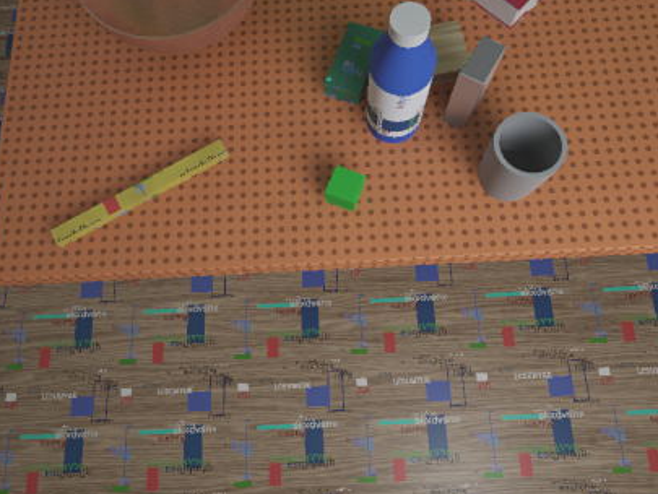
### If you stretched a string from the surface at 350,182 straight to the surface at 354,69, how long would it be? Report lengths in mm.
about 124 millimetres

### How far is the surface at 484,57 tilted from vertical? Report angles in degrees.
about 89°

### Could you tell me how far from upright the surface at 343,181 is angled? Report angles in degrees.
about 90°

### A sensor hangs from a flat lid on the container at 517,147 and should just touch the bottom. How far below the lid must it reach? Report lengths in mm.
about 63 millimetres

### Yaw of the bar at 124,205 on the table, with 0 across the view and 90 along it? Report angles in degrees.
about 30°

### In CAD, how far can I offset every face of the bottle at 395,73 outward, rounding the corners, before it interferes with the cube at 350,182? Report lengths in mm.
about 51 millimetres

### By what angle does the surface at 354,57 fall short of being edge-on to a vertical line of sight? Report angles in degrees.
about 90°

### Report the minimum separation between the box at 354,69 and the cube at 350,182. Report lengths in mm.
about 79 millimetres

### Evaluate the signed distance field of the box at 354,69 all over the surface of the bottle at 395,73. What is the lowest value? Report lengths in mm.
about 10 millimetres

